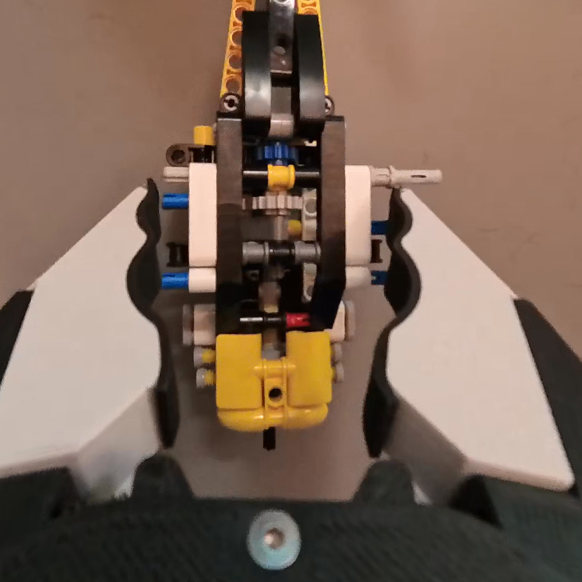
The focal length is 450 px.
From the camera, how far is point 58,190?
7.17 inches

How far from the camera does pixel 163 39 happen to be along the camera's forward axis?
6.51 inches

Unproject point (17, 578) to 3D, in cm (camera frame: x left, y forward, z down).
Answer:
(2.8, 5.1, 2.9)

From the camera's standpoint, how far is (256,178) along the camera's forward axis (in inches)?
5.35

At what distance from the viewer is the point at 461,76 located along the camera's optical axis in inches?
7.11

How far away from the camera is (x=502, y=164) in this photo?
195 mm

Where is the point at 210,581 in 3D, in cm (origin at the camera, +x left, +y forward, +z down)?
(0.8, 5.1, 2.9)

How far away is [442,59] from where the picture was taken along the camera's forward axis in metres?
0.177

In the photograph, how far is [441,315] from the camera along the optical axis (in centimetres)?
8.7

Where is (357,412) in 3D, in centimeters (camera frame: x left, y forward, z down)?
(-3.2, 23.1, 5.4)

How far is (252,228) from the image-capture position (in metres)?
0.143

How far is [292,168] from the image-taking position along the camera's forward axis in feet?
0.443
